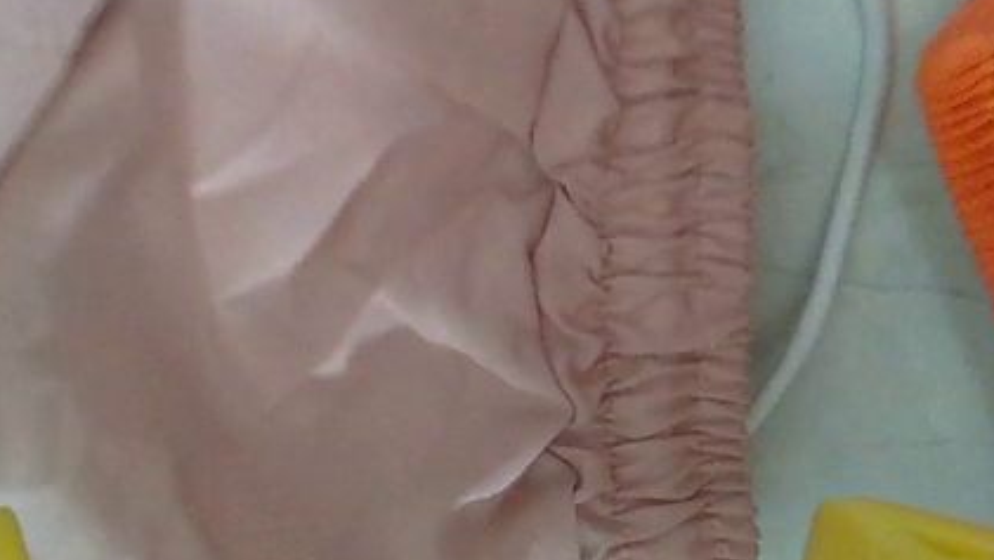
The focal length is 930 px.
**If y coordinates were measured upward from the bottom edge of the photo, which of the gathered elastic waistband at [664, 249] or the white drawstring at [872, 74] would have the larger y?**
the white drawstring

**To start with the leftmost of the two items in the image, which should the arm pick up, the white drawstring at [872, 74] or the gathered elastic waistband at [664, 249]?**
the gathered elastic waistband

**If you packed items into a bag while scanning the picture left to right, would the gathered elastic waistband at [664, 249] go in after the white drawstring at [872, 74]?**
no

